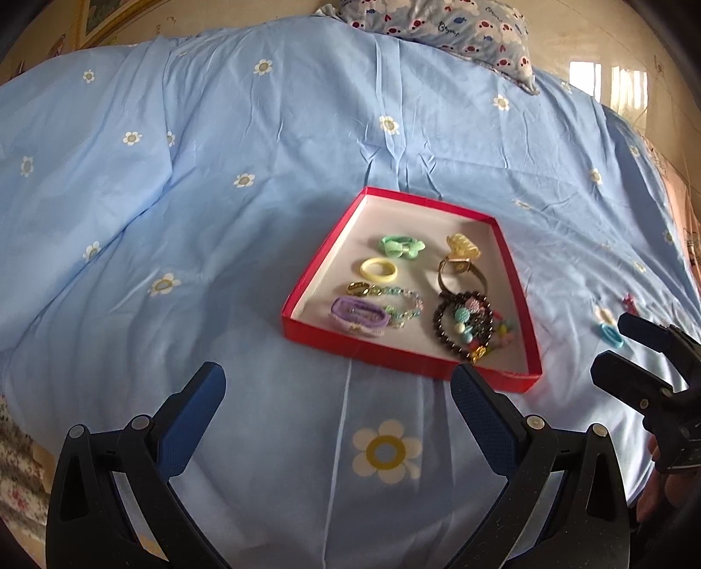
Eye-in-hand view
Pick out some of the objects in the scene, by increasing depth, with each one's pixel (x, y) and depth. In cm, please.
1. dark beaded bracelet: [482, 326]; 21.4 cm
2. colorful beaded bracelet: [504, 334]; 21.4 cm
3. purple hair tie: [353, 314]; 21.8 cm
4. colorful beaded bracelet: [473, 314]; 22.1 cm
5. colorful beaded bracelet: [398, 319]; 22.9 cm
6. yellow hair claw clip: [462, 248]; 28.3 cm
7. yellow hair tie: [391, 270]; 28.4 cm
8. colorful beaded bracelet: [409, 247]; 29.0 cm
9. red shallow box: [375, 213]; 38.3 cm

